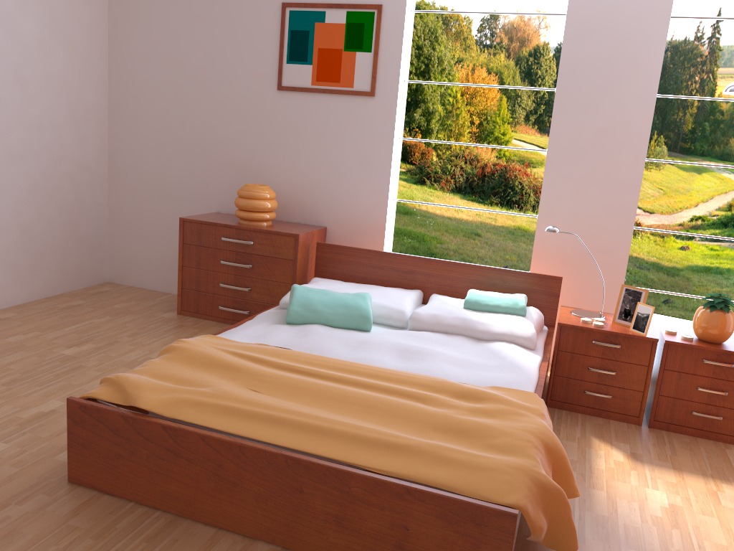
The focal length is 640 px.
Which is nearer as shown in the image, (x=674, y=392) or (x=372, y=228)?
(x=674, y=392)

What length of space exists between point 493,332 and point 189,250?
1.99 metres

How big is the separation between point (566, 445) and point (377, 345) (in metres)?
0.90

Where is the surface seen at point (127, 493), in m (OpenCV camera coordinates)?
(-0.76, 0.69, 2.02)

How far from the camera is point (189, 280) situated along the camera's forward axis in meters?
3.97

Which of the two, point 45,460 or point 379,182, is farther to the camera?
point 379,182

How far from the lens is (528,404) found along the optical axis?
2.20m

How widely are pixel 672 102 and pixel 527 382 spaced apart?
3.62m

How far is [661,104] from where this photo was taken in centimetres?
511

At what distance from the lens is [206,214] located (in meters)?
4.16

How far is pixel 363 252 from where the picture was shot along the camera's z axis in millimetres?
3726

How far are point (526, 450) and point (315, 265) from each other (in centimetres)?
220

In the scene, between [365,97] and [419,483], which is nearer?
[419,483]

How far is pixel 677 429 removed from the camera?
114 inches

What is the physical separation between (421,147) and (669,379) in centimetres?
344

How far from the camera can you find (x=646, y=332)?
113 inches

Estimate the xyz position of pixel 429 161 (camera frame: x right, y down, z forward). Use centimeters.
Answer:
(57, -104, 579)

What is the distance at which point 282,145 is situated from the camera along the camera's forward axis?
13.3 feet

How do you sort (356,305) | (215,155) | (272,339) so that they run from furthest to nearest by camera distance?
1. (215,155)
2. (356,305)
3. (272,339)

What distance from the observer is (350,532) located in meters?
1.77

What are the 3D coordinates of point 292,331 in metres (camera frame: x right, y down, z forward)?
(-0.34, 0.25, 2.87)

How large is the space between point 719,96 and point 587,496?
390 centimetres

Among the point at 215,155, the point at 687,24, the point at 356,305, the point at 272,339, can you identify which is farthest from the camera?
the point at 687,24
